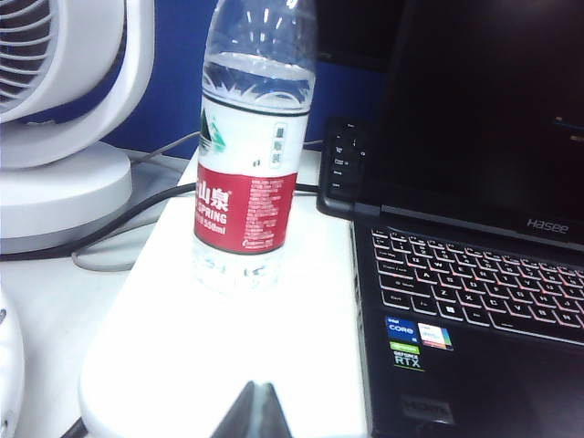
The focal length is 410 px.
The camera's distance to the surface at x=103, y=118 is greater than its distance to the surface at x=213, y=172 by 13 cm.
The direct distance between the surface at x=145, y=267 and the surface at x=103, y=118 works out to 17 cm.
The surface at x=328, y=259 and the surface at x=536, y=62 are 22 cm apart.
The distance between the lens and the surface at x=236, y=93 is 21 cm.
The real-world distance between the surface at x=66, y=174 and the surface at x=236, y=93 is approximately 23 cm.
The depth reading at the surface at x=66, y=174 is 36 cm.
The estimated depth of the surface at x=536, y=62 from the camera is 33 cm.
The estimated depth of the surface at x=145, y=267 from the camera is 27 cm.
